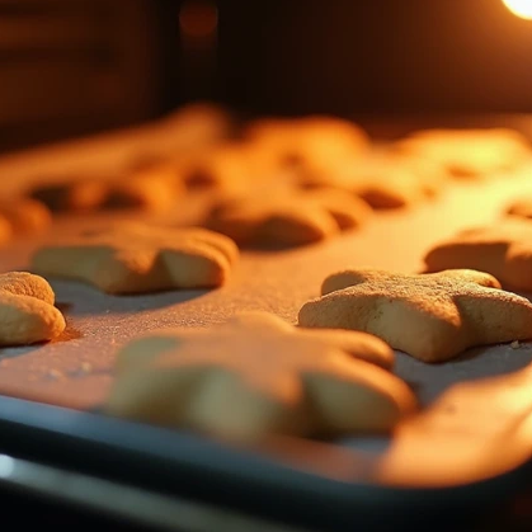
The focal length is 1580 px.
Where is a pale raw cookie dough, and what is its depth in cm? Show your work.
Position in the image: (259, 380)
Edges: (114, 377), (409, 387)
Apparent size = √((409 - 114)² + (387 - 377)²) = 295 px
Actual size ≈ 7.0 cm
Distance from the camera = focal length · actual size / apparent size = 1580 · 7.0 / 295 = 37.5 cm
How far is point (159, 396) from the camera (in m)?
0.372
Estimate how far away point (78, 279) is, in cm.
51.6
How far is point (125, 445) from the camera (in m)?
0.358
